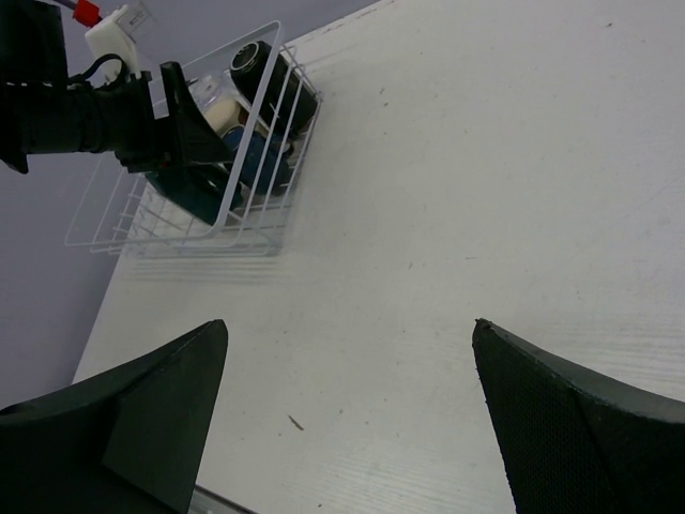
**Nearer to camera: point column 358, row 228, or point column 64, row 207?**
point column 358, row 228

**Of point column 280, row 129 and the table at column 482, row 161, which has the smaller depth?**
the table at column 482, row 161

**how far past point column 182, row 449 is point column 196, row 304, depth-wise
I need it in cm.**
roughly 49.5cm

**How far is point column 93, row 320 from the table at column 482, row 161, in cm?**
roughly 76.5cm

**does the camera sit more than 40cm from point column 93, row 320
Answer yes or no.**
yes

